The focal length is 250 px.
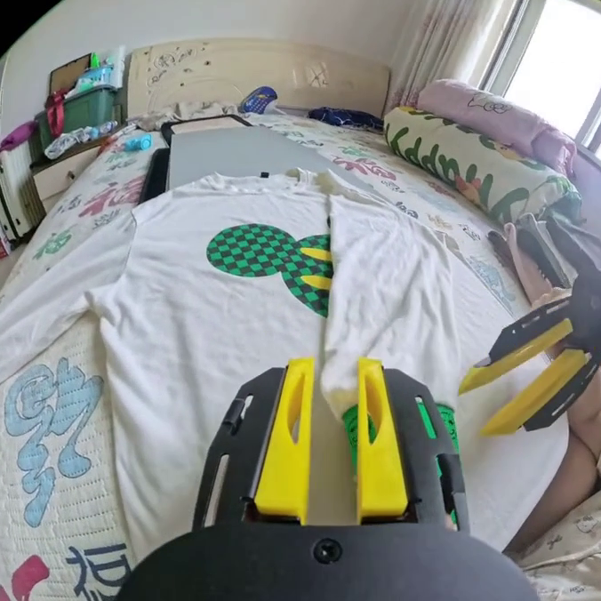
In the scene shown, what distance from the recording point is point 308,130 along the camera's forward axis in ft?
4.53

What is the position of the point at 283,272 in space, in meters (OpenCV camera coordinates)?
(-0.025, -0.040, 0.360)

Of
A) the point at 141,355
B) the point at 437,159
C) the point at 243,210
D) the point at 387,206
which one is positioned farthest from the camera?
the point at 437,159

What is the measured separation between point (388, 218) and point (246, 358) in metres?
0.46

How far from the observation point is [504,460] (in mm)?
198

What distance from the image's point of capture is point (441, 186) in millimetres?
1015

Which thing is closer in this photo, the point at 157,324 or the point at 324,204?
the point at 157,324

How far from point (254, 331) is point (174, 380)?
0.336 ft

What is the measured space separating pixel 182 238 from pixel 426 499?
45.5cm

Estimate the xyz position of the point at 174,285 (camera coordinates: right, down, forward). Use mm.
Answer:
(-170, -25, 323)

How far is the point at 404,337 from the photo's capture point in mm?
299

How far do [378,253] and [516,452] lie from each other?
1.238ft

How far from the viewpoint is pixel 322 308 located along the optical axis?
0.32 m

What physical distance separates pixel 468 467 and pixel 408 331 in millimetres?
187

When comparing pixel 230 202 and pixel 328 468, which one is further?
pixel 230 202

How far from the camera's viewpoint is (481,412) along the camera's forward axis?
24.5 centimetres

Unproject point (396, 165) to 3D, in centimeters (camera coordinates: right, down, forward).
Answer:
(43.4, -66.9, 108.2)

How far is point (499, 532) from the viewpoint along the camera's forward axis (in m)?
0.13

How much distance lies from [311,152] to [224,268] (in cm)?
80.3

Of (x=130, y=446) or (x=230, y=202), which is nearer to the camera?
(x=130, y=446)

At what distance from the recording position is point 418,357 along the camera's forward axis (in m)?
0.28

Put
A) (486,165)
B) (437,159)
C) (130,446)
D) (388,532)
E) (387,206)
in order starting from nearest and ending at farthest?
1. (388,532)
2. (130,446)
3. (387,206)
4. (486,165)
5. (437,159)

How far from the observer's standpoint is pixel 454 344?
30.3 cm
